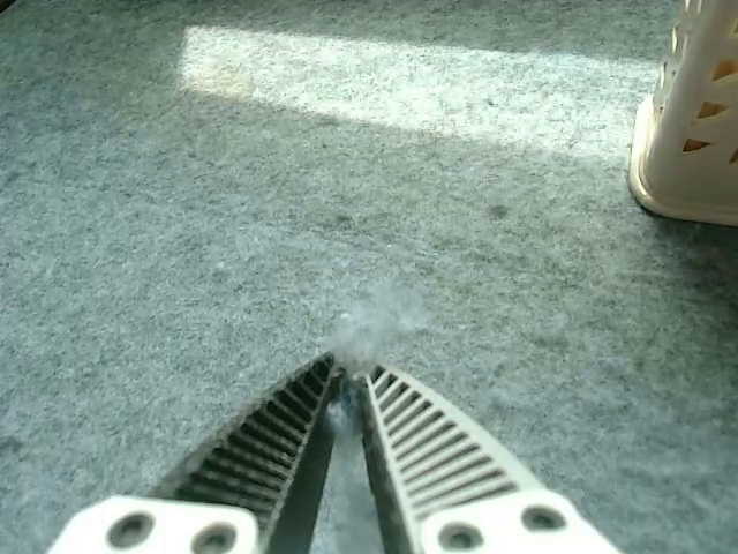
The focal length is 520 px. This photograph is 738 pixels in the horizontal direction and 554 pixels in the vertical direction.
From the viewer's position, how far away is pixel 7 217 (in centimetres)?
27.7

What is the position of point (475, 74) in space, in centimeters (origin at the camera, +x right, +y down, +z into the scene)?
(5.6, -10.5, 27.2)

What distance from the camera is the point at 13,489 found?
194mm

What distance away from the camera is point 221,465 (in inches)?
3.55

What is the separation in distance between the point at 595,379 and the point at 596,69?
0.162m

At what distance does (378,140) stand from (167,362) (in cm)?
14.3

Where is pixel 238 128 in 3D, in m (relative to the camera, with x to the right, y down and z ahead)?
(-0.071, -0.080, 0.283)

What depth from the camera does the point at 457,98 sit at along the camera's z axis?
26.5cm

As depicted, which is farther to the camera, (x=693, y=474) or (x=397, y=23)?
(x=397, y=23)

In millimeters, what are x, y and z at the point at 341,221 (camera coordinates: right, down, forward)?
(-12, -25, 236)

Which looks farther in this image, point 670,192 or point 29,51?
point 29,51

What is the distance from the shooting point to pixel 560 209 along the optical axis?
0.218m

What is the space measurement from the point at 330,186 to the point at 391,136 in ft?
0.135

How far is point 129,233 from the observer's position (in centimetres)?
25.5

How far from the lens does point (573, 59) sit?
0.265 meters

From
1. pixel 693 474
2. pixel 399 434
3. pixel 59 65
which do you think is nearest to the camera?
pixel 399 434

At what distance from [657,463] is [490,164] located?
13.7cm

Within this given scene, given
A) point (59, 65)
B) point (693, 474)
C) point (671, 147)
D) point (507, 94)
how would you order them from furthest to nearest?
point (59, 65) → point (507, 94) → point (671, 147) → point (693, 474)

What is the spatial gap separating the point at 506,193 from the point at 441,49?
11.1 cm

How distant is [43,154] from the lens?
302mm

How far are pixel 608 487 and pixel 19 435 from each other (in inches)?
8.55

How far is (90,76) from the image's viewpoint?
337 millimetres

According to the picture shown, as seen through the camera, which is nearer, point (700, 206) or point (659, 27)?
point (700, 206)
